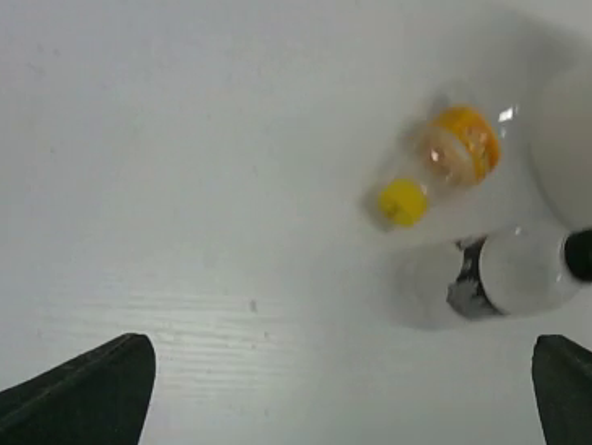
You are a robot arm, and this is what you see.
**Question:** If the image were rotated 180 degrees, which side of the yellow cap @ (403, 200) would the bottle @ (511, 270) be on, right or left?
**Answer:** Left.

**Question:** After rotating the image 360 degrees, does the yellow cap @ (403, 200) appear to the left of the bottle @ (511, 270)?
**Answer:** Yes.

